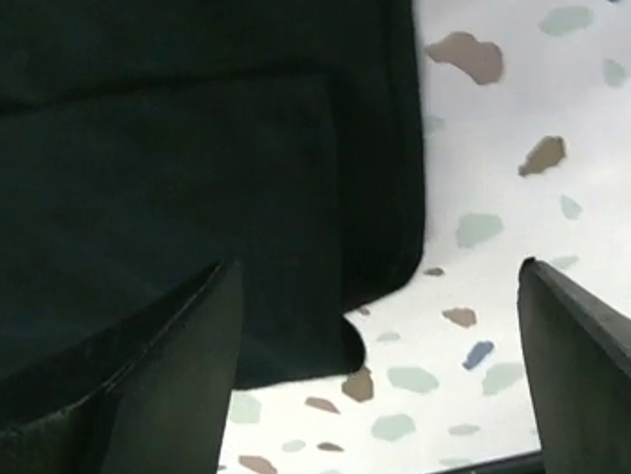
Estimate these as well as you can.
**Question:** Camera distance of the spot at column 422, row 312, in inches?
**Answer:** About 9.1 in.

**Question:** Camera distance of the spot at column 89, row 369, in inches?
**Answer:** About 3.6 in.

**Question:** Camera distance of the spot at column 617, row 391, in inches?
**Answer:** About 3.4 in.

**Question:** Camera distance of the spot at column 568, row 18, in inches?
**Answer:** About 6.2 in.

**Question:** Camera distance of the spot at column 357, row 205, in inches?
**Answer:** About 7.9 in.

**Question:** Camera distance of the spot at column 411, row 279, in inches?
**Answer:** About 8.8 in.

